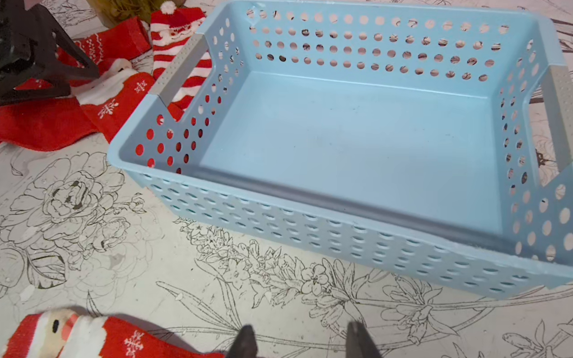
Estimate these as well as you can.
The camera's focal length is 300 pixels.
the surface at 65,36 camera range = 318 millimeters
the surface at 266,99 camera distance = 340 millimeters
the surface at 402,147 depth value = 282 millimeters
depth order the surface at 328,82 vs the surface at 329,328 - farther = the surface at 328,82
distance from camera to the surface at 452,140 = 278 millimeters
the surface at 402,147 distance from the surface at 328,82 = 114 millimeters
